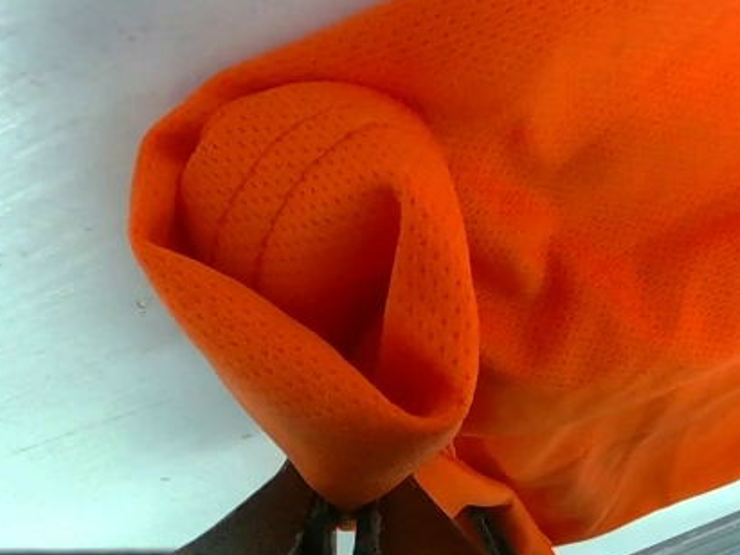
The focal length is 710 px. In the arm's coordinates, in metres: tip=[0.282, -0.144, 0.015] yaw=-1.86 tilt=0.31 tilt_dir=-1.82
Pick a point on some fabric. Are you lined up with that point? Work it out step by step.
Fabric: at (580, 233)
Spot straight below the gripper: (351, 407)
Gap right in the picture ~ 0.043 m
Gap up in the picture ~ 0.043 m
Picture right, in the arm's axes = (cos(yaw), sin(yaw)) = (cos(-1.86), sin(-1.86)) = (-0.285, -0.958)
Picture up, in the arm's axes = (-sin(yaw), cos(yaw)) = (0.958, -0.285)
Move = gap right * picture right + gap up * picture up = 0.043 * (-0.285, -0.958) + 0.043 * (0.958, -0.285) = (0.029, -0.053) m
Target = tip + move = (0.282, -0.144) + (0.029, -0.053) = (0.311, -0.197) m
Length of the move = sqrt(0.029**2 + (-0.053)**2) = 0.060 m
Lined up (within 0.02 m)? 0.060 >= 0.02, so no
